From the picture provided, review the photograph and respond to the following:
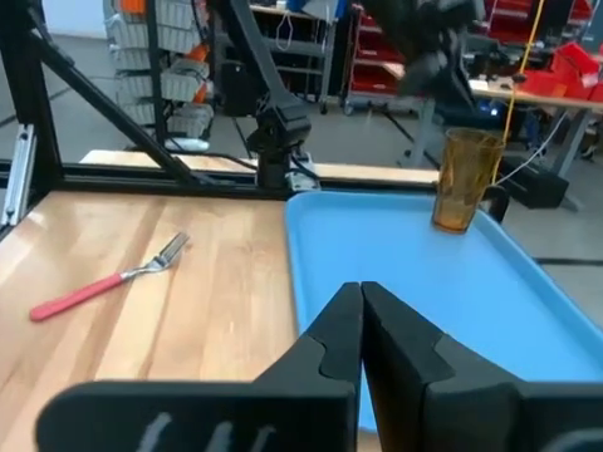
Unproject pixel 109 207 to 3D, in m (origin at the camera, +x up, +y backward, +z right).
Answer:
(0.028, -0.629, -0.290)

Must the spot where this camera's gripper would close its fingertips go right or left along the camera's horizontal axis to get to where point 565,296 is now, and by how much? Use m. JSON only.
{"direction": "right", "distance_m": 0.322}

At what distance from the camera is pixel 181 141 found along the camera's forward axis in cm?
283.4

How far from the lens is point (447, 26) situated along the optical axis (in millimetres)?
484

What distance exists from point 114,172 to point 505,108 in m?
3.317

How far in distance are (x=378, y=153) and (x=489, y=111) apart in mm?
933

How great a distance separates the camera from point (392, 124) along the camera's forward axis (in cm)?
415.3

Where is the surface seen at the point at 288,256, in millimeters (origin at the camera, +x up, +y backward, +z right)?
(-43, -567, -18)

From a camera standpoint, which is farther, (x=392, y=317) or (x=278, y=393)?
(x=392, y=317)

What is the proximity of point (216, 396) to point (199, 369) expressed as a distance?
386 millimetres

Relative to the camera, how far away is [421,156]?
3.014 metres

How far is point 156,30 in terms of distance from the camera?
2343mm

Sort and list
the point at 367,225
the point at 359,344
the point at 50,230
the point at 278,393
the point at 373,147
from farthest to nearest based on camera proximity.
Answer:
the point at 373,147
the point at 367,225
the point at 50,230
the point at 359,344
the point at 278,393

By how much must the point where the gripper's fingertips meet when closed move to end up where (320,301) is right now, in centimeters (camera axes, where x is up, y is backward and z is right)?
(-7.2, -37.9, 0.9)

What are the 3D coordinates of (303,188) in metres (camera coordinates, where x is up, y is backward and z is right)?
(0.064, -0.708, 0.004)

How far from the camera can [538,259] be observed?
2238 millimetres

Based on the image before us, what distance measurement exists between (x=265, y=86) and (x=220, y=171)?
183 millimetres

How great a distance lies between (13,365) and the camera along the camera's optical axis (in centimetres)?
37.6

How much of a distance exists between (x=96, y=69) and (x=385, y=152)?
2.975 meters

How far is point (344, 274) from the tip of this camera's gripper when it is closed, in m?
0.437

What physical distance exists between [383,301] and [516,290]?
53.3 cm

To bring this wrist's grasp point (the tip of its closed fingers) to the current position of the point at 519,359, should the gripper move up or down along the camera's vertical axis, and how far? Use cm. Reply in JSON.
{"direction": "down", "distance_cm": 12.8}

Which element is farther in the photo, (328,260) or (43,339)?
(328,260)

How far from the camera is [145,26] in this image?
2334 millimetres

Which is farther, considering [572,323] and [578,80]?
[578,80]

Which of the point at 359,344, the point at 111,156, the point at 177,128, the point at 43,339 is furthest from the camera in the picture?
the point at 177,128

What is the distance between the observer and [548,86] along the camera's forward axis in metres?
2.389
